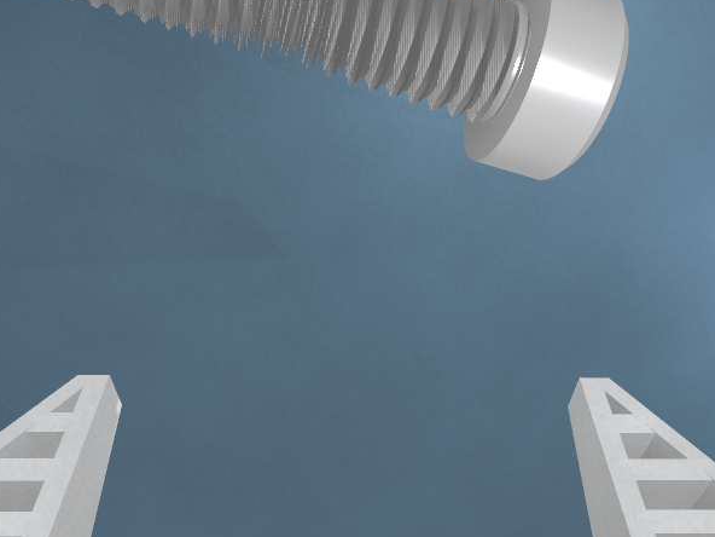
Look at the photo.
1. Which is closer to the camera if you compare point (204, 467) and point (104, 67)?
point (104, 67)
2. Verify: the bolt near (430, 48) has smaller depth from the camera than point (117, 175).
yep
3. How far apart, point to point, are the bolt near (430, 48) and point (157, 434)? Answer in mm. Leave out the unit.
95
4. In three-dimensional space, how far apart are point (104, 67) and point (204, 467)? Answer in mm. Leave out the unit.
82
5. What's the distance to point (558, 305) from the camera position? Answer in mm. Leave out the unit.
143
